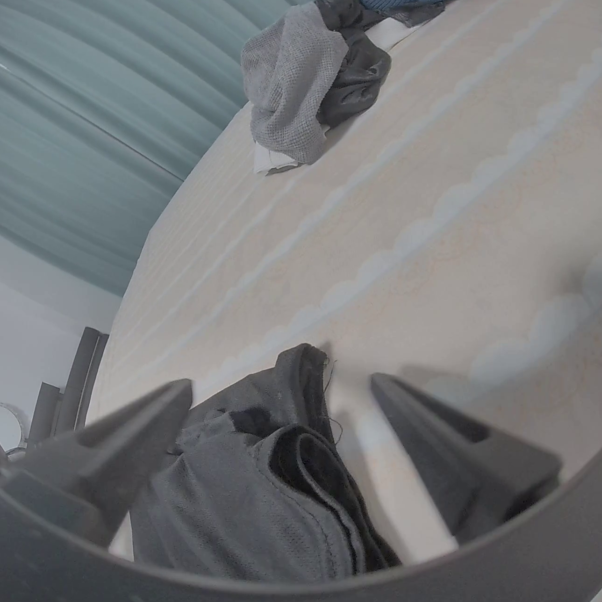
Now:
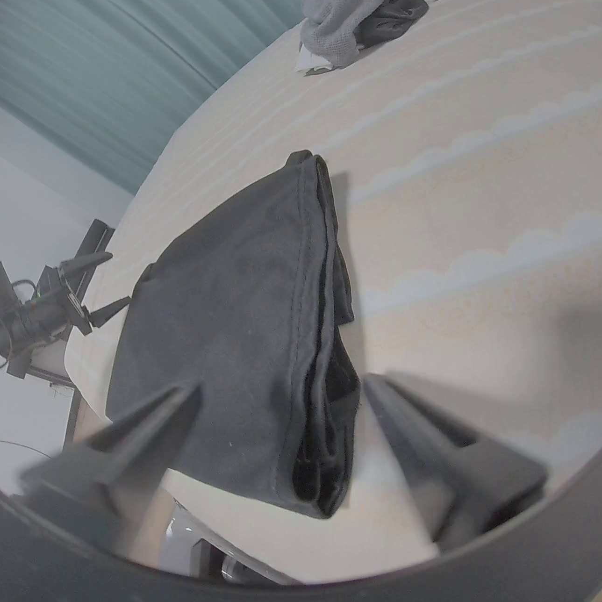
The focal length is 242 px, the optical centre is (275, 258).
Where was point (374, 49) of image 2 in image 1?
[344, 130]
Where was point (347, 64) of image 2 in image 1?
[316, 157]
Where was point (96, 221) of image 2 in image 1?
[87, 329]
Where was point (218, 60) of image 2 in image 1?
[179, 153]
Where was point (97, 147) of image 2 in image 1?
[78, 254]
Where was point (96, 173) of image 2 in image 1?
[81, 279]
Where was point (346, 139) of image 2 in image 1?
[352, 304]
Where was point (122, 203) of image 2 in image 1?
[111, 307]
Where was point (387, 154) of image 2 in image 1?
[429, 350]
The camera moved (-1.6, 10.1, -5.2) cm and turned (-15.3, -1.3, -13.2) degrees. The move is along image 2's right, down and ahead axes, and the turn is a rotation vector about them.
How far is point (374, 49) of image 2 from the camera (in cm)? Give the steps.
In image 1: (344, 130)
Lens distortion: too large to triangulate
Depth by eye ≈ 23.6 cm
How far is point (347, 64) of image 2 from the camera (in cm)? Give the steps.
In image 1: (316, 157)
Lens distortion: too large to triangulate
Depth by eye ≈ 25.4 cm
